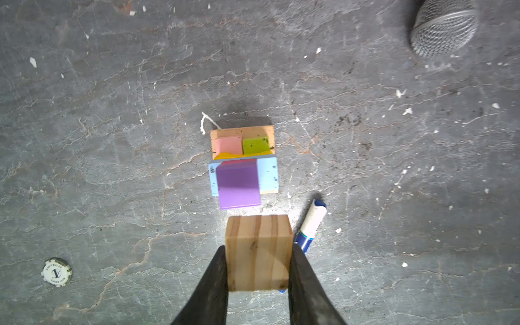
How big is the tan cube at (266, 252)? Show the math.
True span ≈ 2.9 cm
Opposite edges: (225, 254), (291, 251)
Span in pixels = √((291 − 225)² + (254 − 251)²) = 66 px
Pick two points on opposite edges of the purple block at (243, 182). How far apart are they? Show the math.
True span ≈ 2.9 cm
Opposite edges: (218, 186), (258, 181)
Span in pixels = √((258 − 218)² + (186 − 181)²) = 40 px
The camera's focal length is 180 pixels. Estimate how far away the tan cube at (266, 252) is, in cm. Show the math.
Depth = focal length × true span ÷ span in pixels = 180 × 2.9 ÷ 66 = 7.9 cm
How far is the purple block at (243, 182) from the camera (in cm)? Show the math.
Depth = focal length × true span ÷ span in pixels = 180 × 2.9 ÷ 40 = 13.1 cm
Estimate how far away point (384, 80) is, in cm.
22.1
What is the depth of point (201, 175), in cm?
23.6
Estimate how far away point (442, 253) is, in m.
0.261
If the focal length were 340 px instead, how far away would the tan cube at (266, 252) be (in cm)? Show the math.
Depth = focal length × true span ÷ span in pixels = 340 × 2.9 ÷ 66 = 14.9 cm
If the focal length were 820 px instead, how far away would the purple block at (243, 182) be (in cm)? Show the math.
Depth = focal length × true span ÷ span in pixels = 820 × 2.9 ÷ 40 = 59.5 cm
